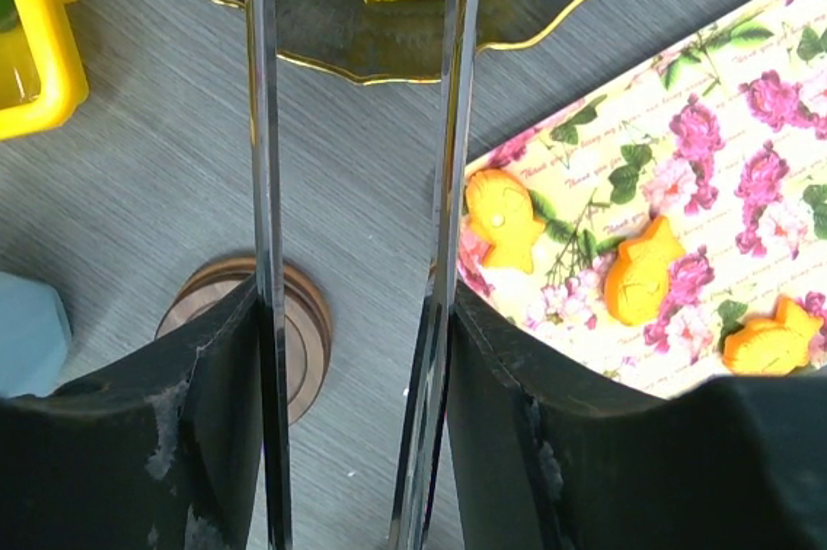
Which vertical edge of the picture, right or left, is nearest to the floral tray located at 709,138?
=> right
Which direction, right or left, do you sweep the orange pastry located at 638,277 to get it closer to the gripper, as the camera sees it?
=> left
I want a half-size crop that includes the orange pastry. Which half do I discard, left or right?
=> left
